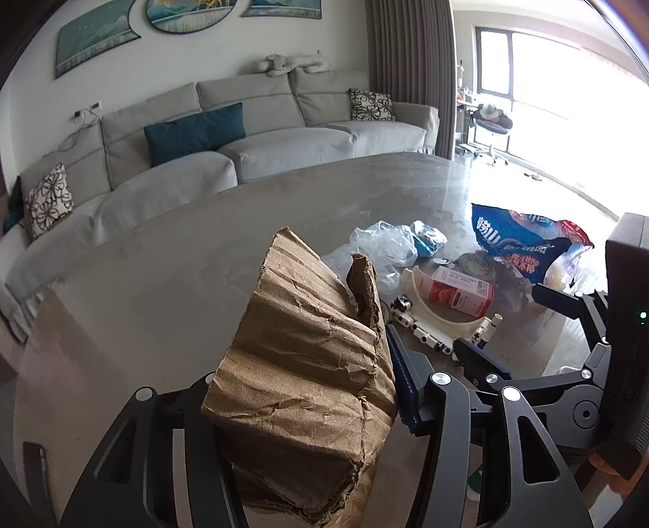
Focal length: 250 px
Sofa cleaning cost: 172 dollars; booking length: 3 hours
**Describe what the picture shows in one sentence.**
A black robot gripper is at a shiny table with crumpled brown cardboard, plastic packets and a pink and white box on it, in a living room with a long grey sofa and a bright window.

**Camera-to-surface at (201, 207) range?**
0.508 metres

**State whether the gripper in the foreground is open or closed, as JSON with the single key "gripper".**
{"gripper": "open"}

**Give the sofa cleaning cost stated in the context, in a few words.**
172 dollars

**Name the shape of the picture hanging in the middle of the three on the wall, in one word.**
Oval

